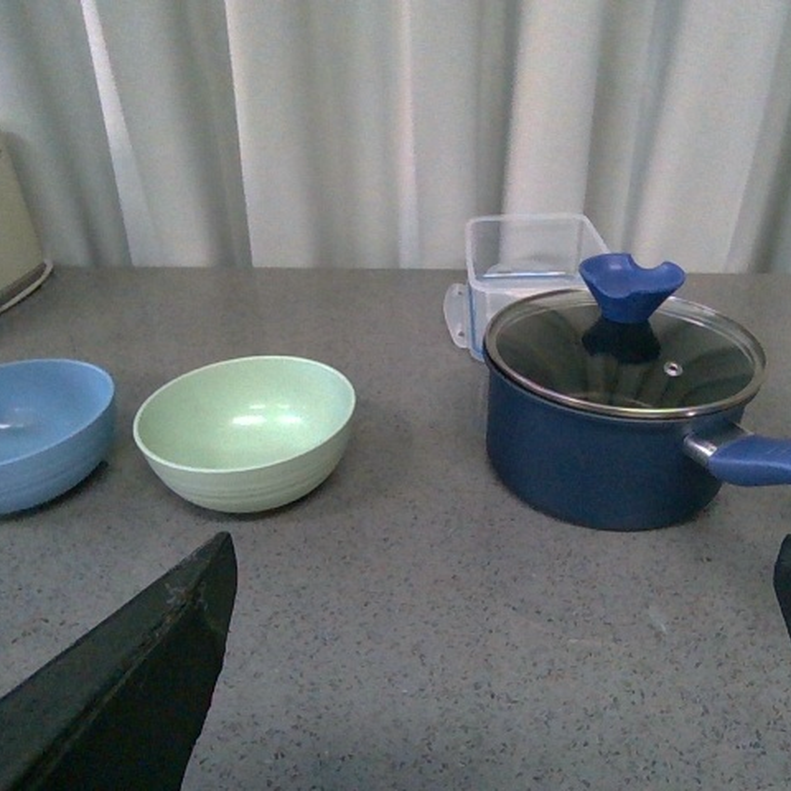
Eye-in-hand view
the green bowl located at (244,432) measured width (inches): 5
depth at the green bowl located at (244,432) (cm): 46
